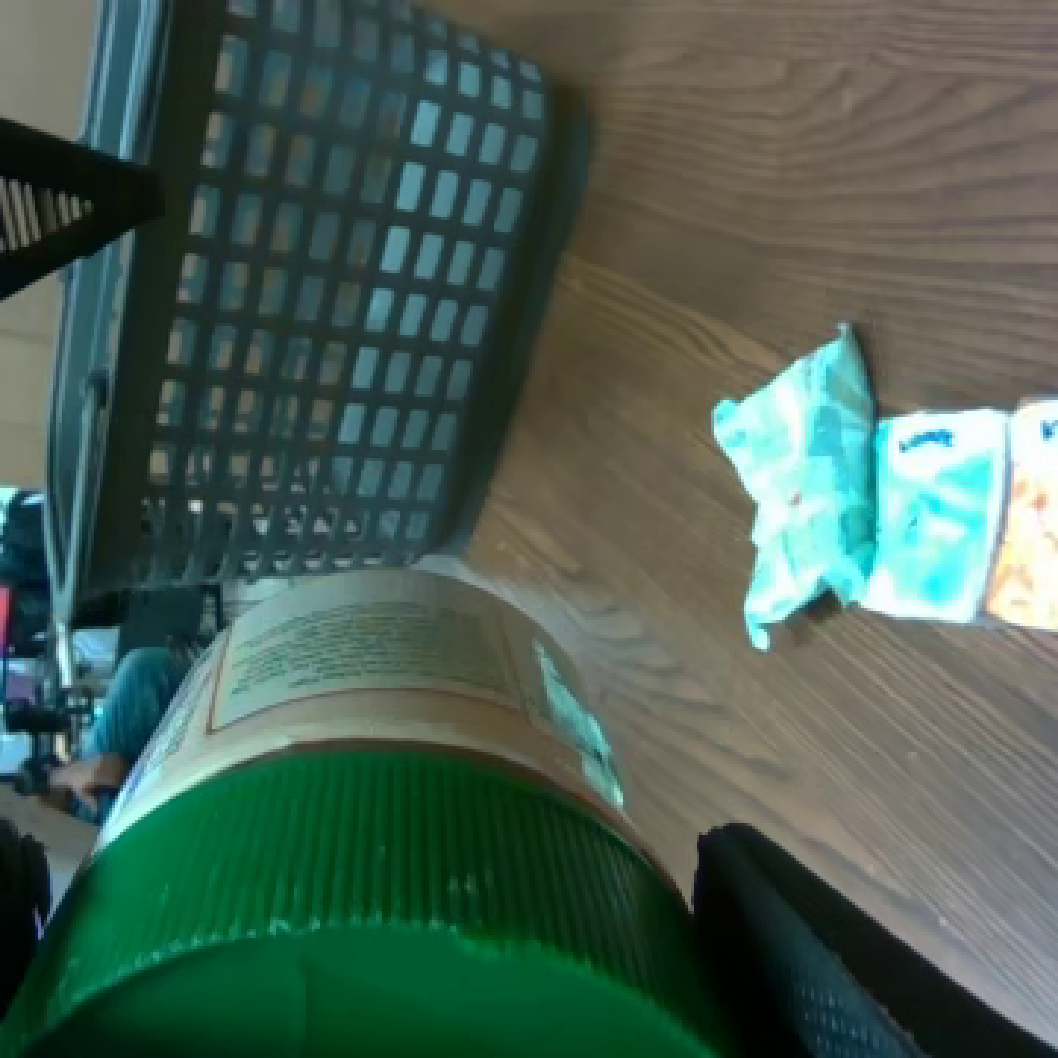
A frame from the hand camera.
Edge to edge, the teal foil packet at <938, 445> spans 1.8 in.
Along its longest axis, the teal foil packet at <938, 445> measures 2.9 in.
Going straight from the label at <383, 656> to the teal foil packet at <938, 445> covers 12.2 in.
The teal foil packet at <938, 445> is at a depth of 13.2 in.
